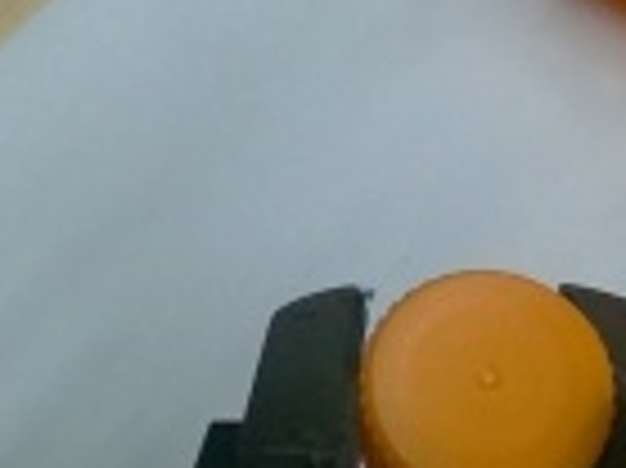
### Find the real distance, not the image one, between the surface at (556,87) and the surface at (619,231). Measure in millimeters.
They're about 45 millimeters apart.

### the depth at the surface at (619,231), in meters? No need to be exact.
It's roughly 0.24 meters from the lens.

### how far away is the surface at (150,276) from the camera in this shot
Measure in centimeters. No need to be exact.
I'd say 23 centimeters.

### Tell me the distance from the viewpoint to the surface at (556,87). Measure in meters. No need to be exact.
It's roughly 0.26 meters from the lens.

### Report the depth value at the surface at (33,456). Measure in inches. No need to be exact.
Close to 8 inches.

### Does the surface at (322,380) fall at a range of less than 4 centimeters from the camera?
Nope.

